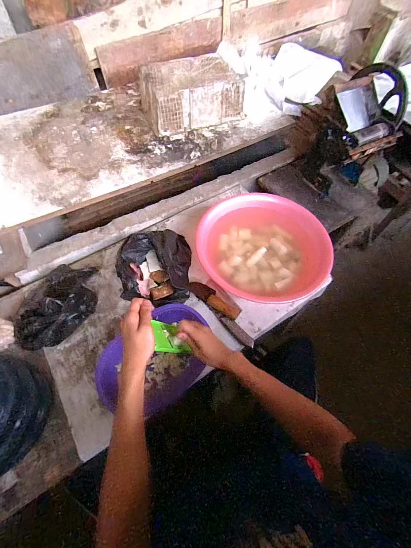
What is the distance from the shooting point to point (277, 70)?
158.7cm

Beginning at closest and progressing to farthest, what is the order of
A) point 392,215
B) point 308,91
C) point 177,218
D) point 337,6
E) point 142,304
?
point 142,304
point 177,218
point 392,215
point 308,91
point 337,6

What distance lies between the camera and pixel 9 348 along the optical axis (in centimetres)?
66.9

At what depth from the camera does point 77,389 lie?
638mm

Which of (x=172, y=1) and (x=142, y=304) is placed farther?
(x=172, y=1)

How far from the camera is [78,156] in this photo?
1.028 m

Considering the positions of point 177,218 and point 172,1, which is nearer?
point 177,218

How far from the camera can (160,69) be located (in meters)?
1.138

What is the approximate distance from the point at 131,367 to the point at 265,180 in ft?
2.973

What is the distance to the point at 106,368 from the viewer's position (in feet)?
1.956

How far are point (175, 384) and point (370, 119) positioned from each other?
3.538ft

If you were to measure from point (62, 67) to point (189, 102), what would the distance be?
2.215ft

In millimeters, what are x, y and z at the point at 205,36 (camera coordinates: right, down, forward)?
(-1, -1420, 1428)

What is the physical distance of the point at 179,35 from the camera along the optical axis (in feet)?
4.433

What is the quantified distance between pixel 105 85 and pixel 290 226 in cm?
133.0

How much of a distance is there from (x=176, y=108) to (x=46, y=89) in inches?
27.72

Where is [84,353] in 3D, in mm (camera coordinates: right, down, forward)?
(-346, 227, 683)

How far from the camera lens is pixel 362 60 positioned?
1300mm

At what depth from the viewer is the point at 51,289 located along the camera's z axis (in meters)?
0.742

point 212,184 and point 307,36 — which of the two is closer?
point 212,184

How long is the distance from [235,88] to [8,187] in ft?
3.414

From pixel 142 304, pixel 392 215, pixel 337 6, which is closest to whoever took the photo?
pixel 142 304

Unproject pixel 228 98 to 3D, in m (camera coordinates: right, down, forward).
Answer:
(0.107, -0.813, 1.109)
